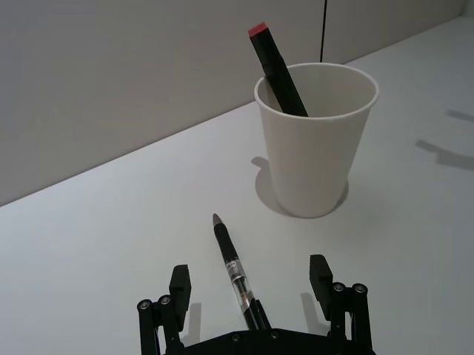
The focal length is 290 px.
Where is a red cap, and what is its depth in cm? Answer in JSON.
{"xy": [258, 29], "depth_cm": 21.2}
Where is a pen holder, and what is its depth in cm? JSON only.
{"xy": [314, 144], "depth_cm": 20.8}
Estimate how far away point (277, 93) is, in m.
0.233
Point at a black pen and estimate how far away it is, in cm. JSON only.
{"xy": [230, 263], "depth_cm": 24.9}
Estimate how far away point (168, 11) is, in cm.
31.1
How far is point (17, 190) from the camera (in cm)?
32.1
